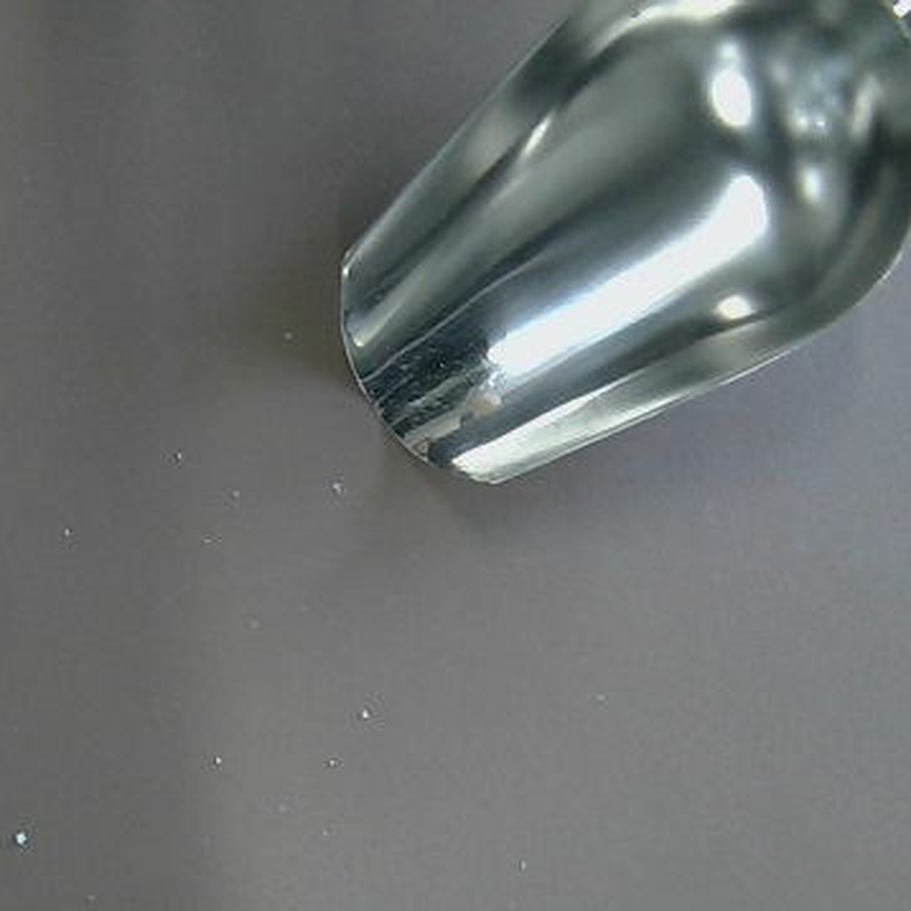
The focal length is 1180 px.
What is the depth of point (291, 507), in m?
0.323
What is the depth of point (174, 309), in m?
0.319
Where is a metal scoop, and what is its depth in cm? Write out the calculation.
Position in the image: (650, 230)
Edge pixels: (530, 57), (813, 331)
Size in pixels = √((813 - 530)² + (331 - 57)²) = 394 px
Physical size ≈ 9.7 cm
Depth = focal length · physical size / size in pixels = 1180 · 9.7 / 394 = 29.1 cm
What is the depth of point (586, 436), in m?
0.304
